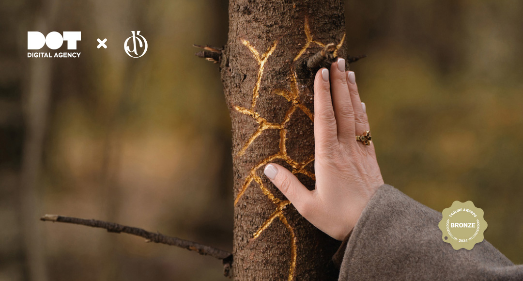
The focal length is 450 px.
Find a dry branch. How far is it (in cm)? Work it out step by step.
Pixel: (146, 235)
Opposite edges: (46, 214), (231, 257)
Span in the image = √((231 − 46)² + (257 − 214)²) = 190 px
Physical span ≈ 19.5 cm
Distance = focal length × physical span ÷ span in the image = 450 × 19.5 ÷ 190 = 46.2 cm
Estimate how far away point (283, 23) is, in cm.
41.7
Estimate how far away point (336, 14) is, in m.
0.435
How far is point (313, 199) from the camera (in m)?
0.397
